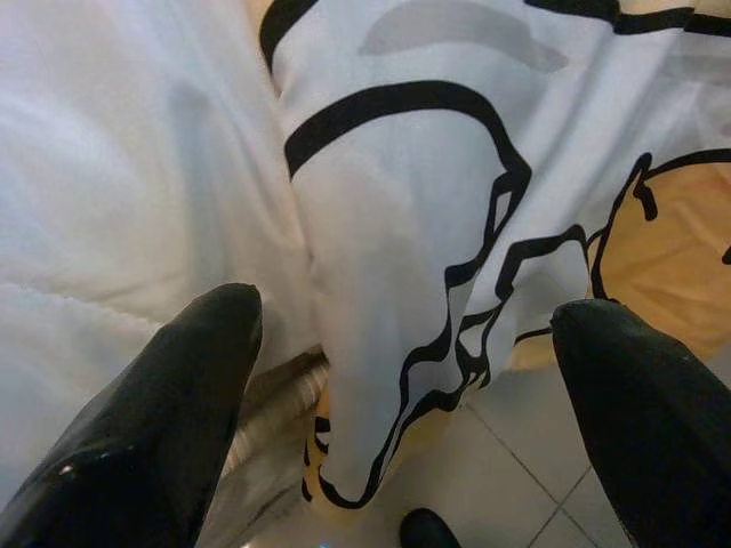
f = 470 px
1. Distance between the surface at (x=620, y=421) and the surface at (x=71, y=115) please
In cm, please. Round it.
11
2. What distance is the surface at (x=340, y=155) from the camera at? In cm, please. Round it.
8
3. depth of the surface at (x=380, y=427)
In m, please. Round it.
0.11
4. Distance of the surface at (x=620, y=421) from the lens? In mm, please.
75
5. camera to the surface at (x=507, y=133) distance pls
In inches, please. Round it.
4
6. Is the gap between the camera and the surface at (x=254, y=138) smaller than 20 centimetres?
yes
